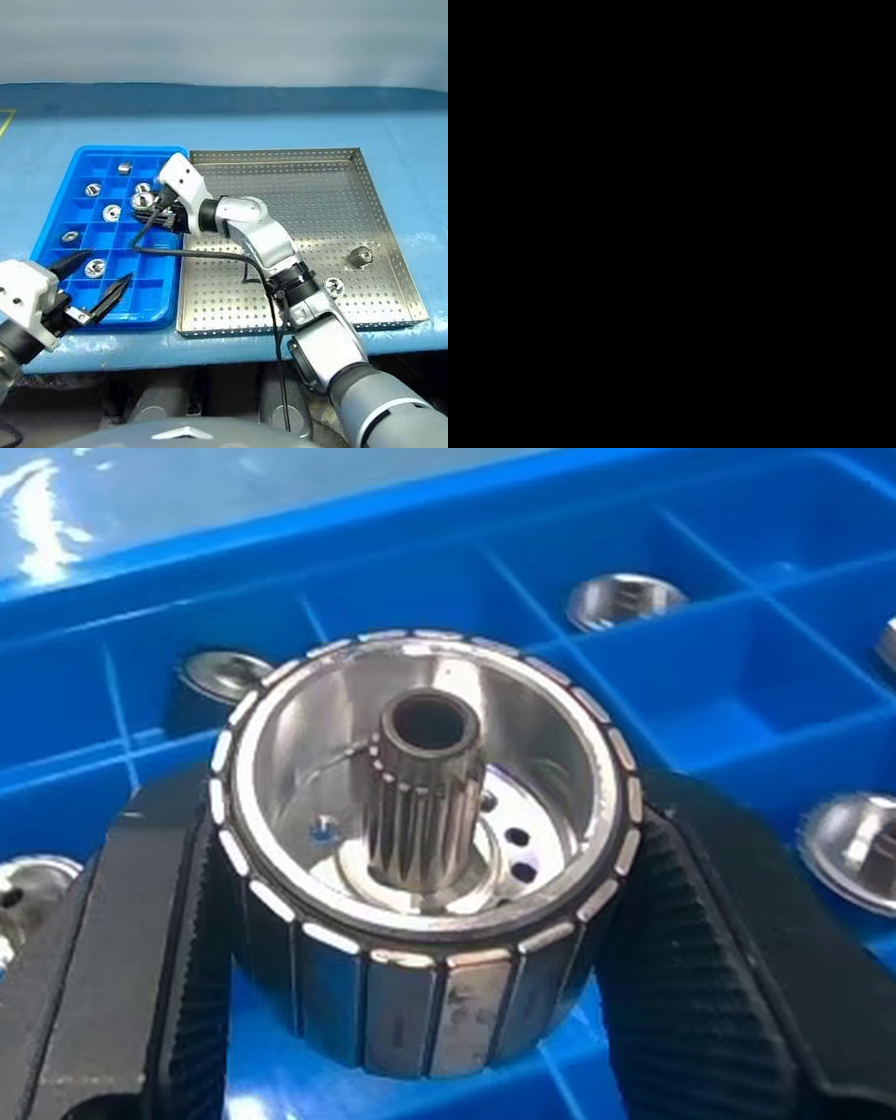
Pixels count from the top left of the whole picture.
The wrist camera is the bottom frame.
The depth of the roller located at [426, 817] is 8.0 cm.
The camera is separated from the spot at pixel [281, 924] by 7.6 cm.
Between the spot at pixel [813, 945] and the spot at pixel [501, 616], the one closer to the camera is the spot at pixel [813, 945].
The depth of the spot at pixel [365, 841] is 8.4 cm.
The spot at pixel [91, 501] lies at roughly 38.4 cm from the camera.
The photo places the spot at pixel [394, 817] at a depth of 8.1 cm.
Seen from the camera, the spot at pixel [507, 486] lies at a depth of 23.9 cm.
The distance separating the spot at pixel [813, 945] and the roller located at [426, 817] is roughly 2.8 cm.
